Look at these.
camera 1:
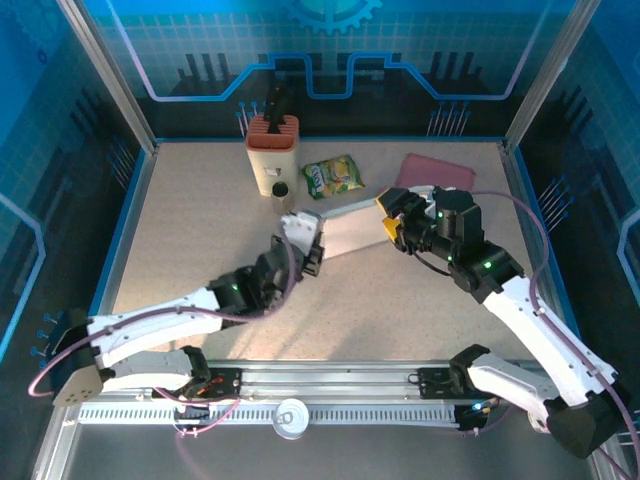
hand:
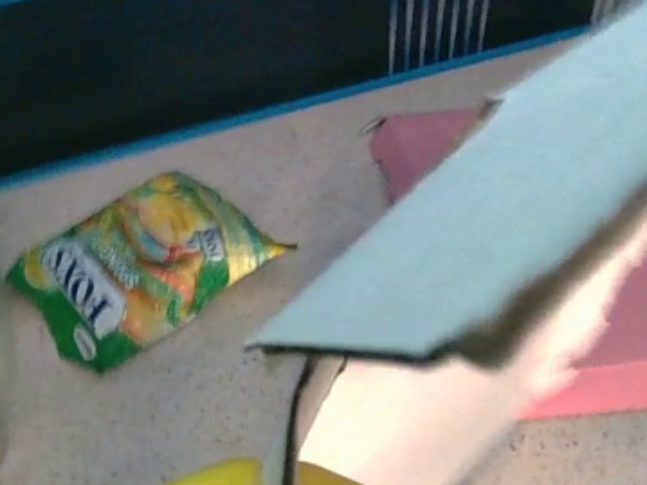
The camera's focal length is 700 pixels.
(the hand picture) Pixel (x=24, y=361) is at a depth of 43.2 cm.
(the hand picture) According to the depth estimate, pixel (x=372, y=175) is 58.4 cm from the camera.
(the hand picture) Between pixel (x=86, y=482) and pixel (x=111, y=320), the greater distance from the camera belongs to pixel (x=111, y=320).
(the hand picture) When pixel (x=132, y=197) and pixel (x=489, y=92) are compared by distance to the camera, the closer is pixel (x=132, y=197).
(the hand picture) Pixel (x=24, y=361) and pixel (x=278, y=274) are 17.9 cm apart.
